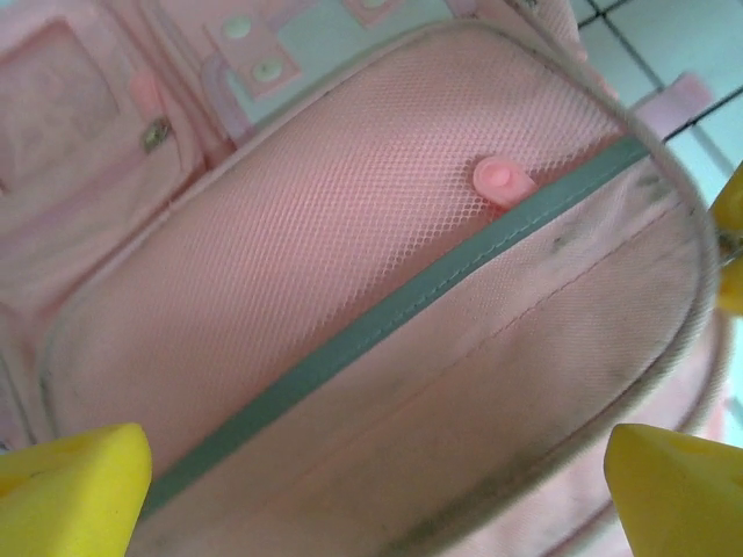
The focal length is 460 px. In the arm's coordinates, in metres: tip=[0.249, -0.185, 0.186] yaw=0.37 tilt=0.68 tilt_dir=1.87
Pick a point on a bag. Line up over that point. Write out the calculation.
Bag: pixel (377, 342)
Going straight down, the gripper lands at: (368, 431)
Offset right in the picture ≈ 0.003 m
Offset up in the picture ≈ 0.025 m
Picture right, in the arm's axes = (cos(yaw), sin(yaw)) = (cos(0.37), sin(0.37)) = (0.932, 0.362)
Picture up, in the arm's axes = (-sin(yaw), cos(yaw)) = (-0.362, 0.932)
Move = offset right × picture right + offset up × picture up = 0.003 × (0.932, 0.362) + 0.025 × (-0.362, 0.932) = (-0.006, 0.024) m
Goal = tip + move = (0.249, -0.185) + (-0.006, 0.024) = (0.243, -0.161) m
Length of the move = √((-0.006)² + 0.024²) = 0.025 m
Lined up to begin with (within 0.02 m)? 0.025 ≥ 0.02, so no
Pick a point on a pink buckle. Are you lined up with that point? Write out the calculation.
Pink buckle: pixel (502, 180)
Going straight down, the gripper lands at: (368, 431)
Offset right in the picture ≈ 0.040 m
Offset up in the picture ≈ 0.072 m
Picture right, in the arm's axes = (cos(yaw), sin(yaw)) = (cos(0.37), sin(0.37)) = (0.932, 0.362)
Picture up, in the arm's axes = (-sin(yaw), cos(yaw)) = (-0.362, 0.932)
Move = offset right × picture right + offset up × picture up = 0.040 × (0.932, 0.362) + 0.072 × (-0.362, 0.932) = (0.011, 0.082) m
Goal = tip + move = (0.249, -0.185) + (0.011, 0.082) = (0.260, -0.103) m
Length of the move = √(0.011² + 0.082²) = 0.083 m
Lined up (within 0.02 m)? 0.083 ≥ 0.02, so no
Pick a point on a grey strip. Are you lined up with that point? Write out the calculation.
Grey strip: pixel (548, 203)
Going straight down, the gripper lands at: (368, 431)
Offset right in the picture ≈ 0.049 m
Offset up in the picture ≈ 0.061 m
Picture right, in the arm's axes = (cos(yaw), sin(yaw)) = (cos(0.37), sin(0.37)) = (0.932, 0.362)
Picture up, in the arm's axes = (-sin(yaw), cos(yaw)) = (-0.362, 0.932)
Move = offset right × picture right + offset up × picture up = 0.049 × (0.932, 0.362) + 0.061 × (-0.362, 0.932) = (0.024, 0.075) m
Goal = tip + move = (0.249, -0.185) + (0.024, 0.075) = (0.273, -0.110) m
Length of the move = √(0.024² + 0.075²) = 0.079 m
Lined up (within 0.02 m)? 0.079 ≥ 0.02, so no
